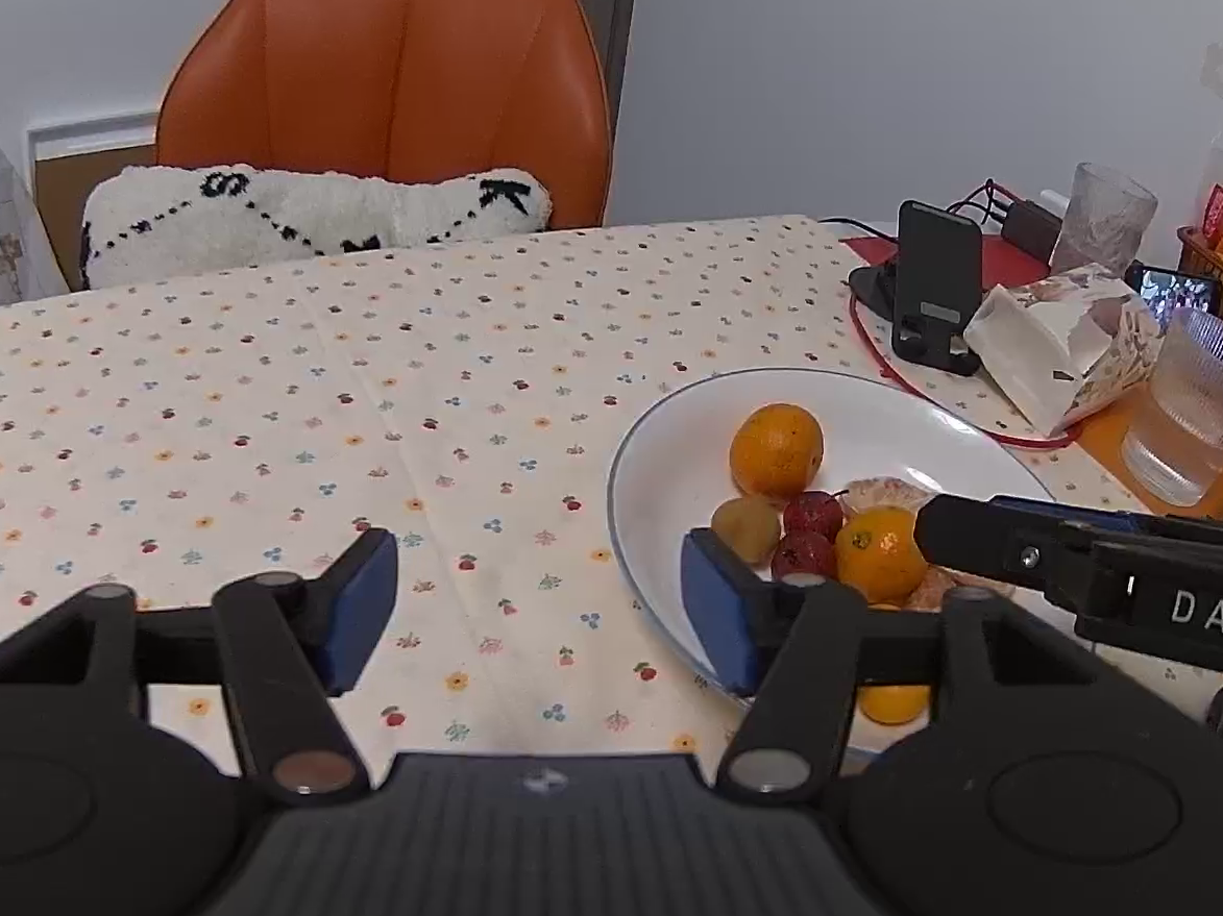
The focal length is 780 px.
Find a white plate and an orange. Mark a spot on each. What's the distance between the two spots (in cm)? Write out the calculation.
White plate: at (668, 475), depth ≈ 31.0 cm
Orange: at (779, 443), depth ≈ 30.7 cm
Offset across the image ≈ 4.8 cm
Depth offset = 31.0 - 30.7 = 0.3 cm
Distance = √(offset across the image² + depth offset²) = √(4.8² + 0.3²) = 4.8 cm
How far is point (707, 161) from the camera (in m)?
1.559
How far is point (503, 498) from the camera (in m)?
0.322
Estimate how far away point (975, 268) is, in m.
0.463
